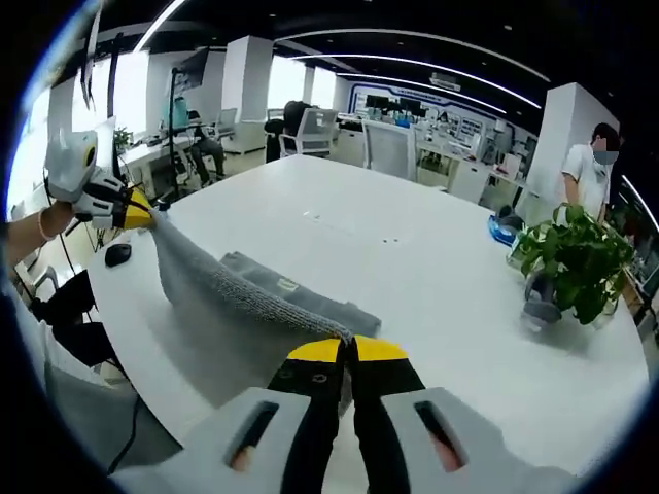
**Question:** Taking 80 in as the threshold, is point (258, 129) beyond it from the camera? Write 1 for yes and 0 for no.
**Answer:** 1

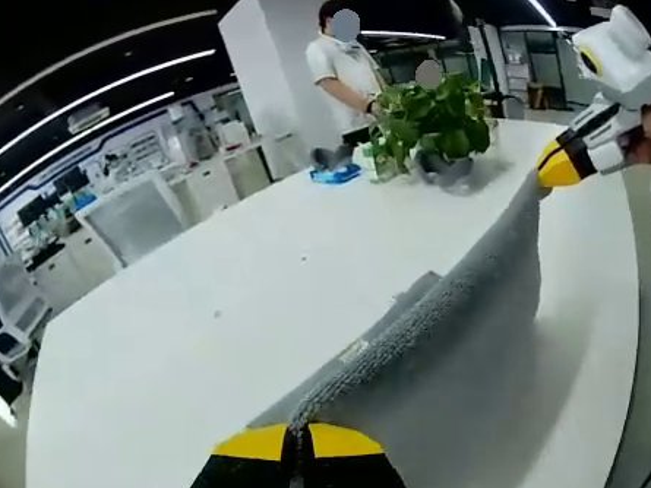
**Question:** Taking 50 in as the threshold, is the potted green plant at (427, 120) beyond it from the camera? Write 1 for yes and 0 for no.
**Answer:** 0

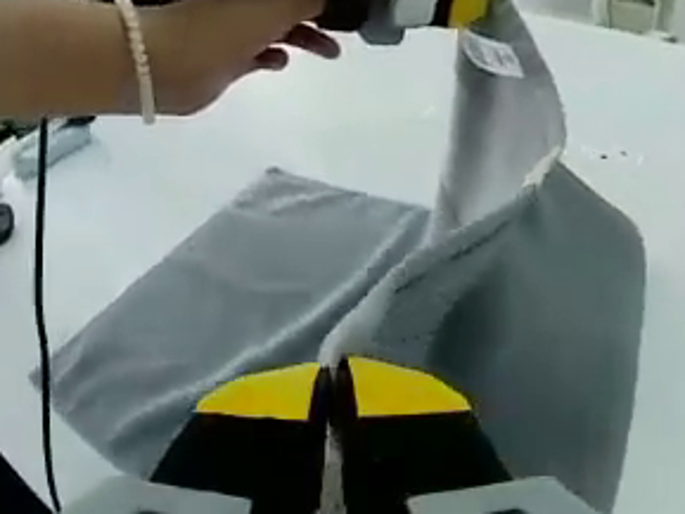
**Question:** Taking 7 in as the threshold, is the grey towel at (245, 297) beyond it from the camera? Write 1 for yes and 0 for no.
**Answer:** 1

